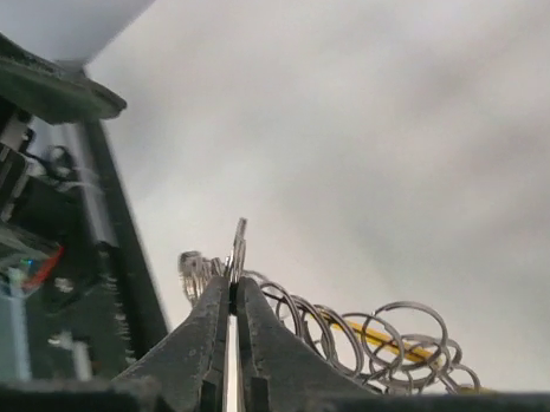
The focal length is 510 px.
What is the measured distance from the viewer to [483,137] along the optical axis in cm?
34.8

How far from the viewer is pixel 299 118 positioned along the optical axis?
437 mm

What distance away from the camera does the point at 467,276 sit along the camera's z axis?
31.1cm

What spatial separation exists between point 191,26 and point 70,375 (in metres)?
0.397

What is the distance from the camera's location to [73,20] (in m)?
0.692

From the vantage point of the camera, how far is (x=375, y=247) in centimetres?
35.0

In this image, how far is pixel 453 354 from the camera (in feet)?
0.961

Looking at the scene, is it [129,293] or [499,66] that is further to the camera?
[129,293]

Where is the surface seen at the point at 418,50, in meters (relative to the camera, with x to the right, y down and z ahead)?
(0.110, -0.120, 0.408)

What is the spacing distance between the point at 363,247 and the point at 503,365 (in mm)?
113

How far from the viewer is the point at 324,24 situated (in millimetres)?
475

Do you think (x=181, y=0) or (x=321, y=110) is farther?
(x=181, y=0)

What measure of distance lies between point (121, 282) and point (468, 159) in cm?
30.8

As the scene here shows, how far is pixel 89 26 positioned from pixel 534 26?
1.867 ft

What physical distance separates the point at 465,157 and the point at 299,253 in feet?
0.426

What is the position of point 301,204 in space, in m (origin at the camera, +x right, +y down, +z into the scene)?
(0.019, -0.001, 0.396)

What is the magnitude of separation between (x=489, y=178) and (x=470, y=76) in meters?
0.086

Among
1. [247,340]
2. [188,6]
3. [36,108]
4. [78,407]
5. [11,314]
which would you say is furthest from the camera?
[188,6]

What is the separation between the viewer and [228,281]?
0.466 feet

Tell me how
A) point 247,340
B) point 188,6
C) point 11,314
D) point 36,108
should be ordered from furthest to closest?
point 188,6 → point 11,314 → point 36,108 → point 247,340

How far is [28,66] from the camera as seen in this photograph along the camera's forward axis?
0.179m

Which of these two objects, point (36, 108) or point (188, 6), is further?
point (188, 6)

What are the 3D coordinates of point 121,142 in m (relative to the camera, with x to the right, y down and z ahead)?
(-0.170, -0.070, 0.553)
